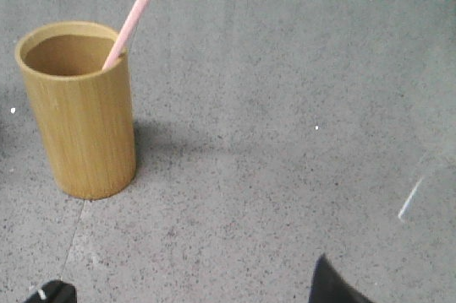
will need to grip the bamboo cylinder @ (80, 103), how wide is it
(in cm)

~7.8 cm

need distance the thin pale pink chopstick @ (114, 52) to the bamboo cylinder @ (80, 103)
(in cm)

~4.4 cm

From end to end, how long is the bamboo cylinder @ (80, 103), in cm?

~15.1 cm

